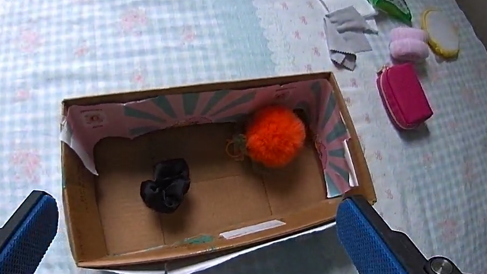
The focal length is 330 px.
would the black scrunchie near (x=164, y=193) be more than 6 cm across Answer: no
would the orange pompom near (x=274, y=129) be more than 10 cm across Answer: no
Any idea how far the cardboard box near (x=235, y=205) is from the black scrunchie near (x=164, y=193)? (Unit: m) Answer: 0.098 m
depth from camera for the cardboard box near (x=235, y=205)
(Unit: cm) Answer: 40.3 cm
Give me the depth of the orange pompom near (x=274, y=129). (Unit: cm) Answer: 37.6 cm
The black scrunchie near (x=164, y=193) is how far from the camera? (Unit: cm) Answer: 36.3 cm
